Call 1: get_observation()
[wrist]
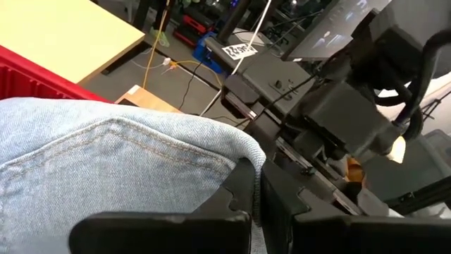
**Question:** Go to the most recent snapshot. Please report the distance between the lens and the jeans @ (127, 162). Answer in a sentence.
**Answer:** Looking through the camera, the jeans @ (127, 162) is about 12.5 cm away.

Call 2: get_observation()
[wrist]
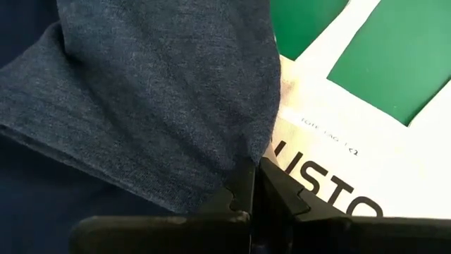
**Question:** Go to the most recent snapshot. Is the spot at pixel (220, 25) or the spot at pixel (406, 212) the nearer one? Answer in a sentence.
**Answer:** Comparing the spot at pixel (220, 25) with the spot at pixel (406, 212), the nearer to the camera is the spot at pixel (220, 25).

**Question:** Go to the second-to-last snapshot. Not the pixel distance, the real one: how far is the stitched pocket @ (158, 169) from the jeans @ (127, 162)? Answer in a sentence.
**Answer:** The straight-line distance between the stitched pocket @ (158, 169) and the jeans @ (127, 162) is 1.8 cm.

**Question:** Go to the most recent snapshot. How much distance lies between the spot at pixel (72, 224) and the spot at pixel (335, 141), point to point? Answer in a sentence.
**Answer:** As the crow flies, the spot at pixel (72, 224) to the spot at pixel (335, 141) is 21.9 cm.

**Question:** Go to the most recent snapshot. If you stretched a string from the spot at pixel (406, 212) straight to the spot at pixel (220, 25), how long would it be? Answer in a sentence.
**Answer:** Measured in 3D, the distance from the spot at pixel (406, 212) to the spot at pixel (220, 25) is 21.3 cm.

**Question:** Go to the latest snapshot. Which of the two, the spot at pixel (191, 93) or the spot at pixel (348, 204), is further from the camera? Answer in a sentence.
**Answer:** When the spot at pixel (191, 93) and the spot at pixel (348, 204) are compared by camera distance, the farther is the spot at pixel (348, 204).

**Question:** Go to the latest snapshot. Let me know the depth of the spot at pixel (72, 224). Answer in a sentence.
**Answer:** The spot at pixel (72, 224) sits 15.2 cm from the camera.

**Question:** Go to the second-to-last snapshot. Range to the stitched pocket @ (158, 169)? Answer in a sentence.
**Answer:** The distance between the lens and the stitched pocket @ (158, 169) is 12.4 cm.

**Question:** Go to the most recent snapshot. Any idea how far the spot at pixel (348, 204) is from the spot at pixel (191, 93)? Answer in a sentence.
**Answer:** The actual distance between the spot at pixel (348, 204) and the spot at pixel (191, 93) is close to 16.4 cm.

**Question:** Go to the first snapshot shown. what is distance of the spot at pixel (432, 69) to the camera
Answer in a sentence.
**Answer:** The z-distance from the camera to the spot at pixel (432, 69) is 15.4 cm.

